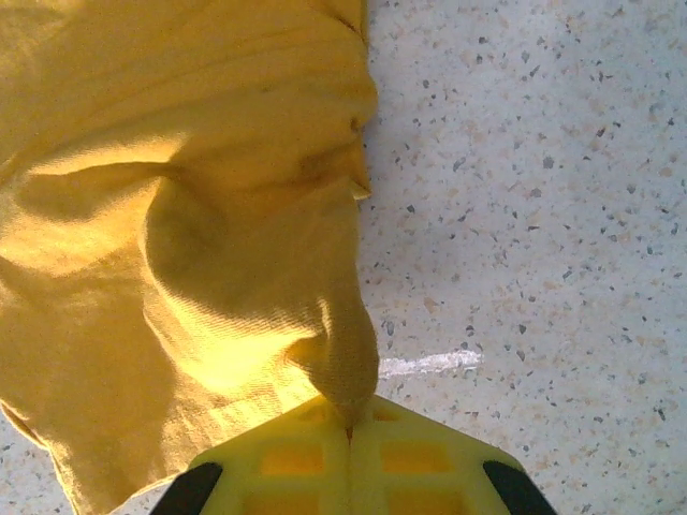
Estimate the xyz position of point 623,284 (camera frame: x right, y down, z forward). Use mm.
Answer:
(95, 8, 142)

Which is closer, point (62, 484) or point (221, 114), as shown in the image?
point (221, 114)

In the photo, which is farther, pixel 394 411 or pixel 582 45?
pixel 582 45

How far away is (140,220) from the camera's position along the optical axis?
0.470ft

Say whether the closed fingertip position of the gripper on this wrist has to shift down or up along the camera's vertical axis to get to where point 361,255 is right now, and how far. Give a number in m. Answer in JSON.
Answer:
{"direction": "up", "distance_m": 0.037}

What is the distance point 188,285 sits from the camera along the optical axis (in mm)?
128

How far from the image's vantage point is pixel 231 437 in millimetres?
159

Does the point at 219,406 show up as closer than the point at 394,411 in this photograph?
No

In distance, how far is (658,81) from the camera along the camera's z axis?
12.8cm

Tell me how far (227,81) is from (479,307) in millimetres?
114

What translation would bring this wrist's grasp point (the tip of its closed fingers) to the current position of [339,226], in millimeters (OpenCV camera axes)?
(-3, -45, 33)

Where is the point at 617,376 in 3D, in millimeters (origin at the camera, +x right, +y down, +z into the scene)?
(98, 41, 149)

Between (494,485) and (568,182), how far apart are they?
0.364 feet

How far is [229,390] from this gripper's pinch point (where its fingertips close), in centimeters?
7.4

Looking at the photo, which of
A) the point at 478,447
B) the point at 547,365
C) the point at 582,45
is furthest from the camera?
the point at 547,365

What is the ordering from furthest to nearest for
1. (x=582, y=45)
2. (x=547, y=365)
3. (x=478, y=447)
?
(x=547, y=365), (x=582, y=45), (x=478, y=447)

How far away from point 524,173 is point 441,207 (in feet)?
0.09

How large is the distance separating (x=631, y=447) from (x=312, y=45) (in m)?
0.18

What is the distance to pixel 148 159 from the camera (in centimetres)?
13.8

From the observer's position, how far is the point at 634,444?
15.4cm

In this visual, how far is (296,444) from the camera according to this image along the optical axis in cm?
7.1

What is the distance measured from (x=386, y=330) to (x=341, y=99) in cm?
8.1

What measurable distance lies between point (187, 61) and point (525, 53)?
0.11 metres

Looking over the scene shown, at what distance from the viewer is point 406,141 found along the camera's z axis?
13.9cm

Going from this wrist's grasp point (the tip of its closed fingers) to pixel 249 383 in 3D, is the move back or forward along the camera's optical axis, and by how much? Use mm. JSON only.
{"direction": "forward", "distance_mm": 53}

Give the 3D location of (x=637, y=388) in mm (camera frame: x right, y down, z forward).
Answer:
(105, 46, 149)

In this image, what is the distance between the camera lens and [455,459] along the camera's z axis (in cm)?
6.4
